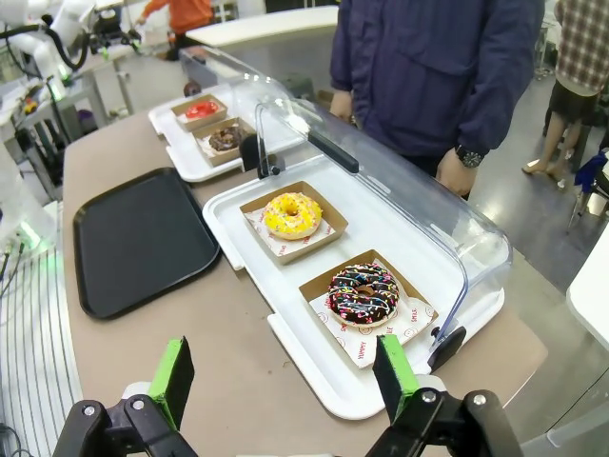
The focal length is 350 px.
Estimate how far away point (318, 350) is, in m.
0.424
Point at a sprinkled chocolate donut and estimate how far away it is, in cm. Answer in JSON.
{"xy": [363, 292], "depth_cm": 43.9}
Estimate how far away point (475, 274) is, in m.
0.314
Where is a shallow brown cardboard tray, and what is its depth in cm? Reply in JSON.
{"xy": [330, 213], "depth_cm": 55.9}
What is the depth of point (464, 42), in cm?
51.8
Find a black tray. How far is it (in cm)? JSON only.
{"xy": [145, 240], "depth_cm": 59.7}
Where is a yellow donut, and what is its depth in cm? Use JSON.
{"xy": [292, 214], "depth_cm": 57.7}
